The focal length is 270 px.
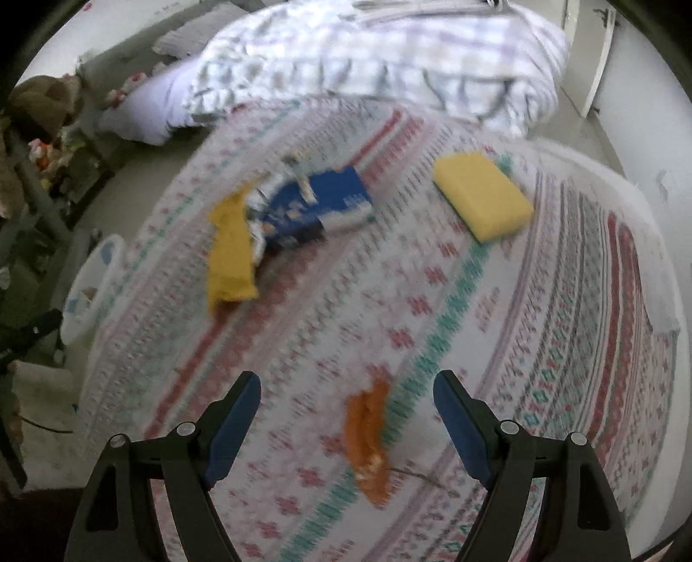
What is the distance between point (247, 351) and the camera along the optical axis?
185mm

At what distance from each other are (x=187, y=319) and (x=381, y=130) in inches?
11.66

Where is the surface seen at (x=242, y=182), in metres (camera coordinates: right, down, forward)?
(-0.118, -0.136, 0.260)

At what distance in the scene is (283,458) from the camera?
153 mm

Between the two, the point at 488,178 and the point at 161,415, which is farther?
the point at 488,178

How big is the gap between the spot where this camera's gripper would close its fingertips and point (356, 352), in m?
0.049

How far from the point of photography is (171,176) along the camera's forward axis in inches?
31.99

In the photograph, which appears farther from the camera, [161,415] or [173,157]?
[173,157]

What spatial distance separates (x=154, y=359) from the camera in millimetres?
189

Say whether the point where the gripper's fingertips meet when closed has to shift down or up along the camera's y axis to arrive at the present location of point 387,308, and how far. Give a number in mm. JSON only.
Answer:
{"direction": "up", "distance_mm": 33}

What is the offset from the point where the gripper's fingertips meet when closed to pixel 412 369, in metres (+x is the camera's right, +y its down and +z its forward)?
(0.041, 0.007, 0.041)

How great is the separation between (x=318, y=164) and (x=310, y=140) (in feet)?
0.181

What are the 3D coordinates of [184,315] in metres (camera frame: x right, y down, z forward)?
(-0.143, 0.010, 0.202)

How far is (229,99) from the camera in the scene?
350mm

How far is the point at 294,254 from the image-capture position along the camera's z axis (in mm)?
213

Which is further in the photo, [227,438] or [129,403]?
[129,403]

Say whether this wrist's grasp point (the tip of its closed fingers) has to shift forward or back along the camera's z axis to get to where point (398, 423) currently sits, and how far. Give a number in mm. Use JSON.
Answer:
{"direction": "forward", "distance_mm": 28}

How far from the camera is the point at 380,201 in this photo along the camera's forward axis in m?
0.227

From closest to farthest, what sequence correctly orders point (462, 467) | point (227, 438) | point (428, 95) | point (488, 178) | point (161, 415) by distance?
point (227, 438), point (462, 467), point (161, 415), point (488, 178), point (428, 95)

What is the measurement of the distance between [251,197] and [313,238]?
62mm

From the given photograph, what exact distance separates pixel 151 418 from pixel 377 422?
18.9 centimetres

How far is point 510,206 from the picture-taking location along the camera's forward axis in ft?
0.581

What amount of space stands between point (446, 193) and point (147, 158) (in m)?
1.526

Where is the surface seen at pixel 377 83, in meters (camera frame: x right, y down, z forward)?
(0.034, -0.260, 0.233)

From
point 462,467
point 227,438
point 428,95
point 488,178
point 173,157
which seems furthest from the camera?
point 173,157

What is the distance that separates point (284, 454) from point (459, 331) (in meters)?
0.147

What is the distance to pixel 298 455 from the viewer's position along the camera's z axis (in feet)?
0.503
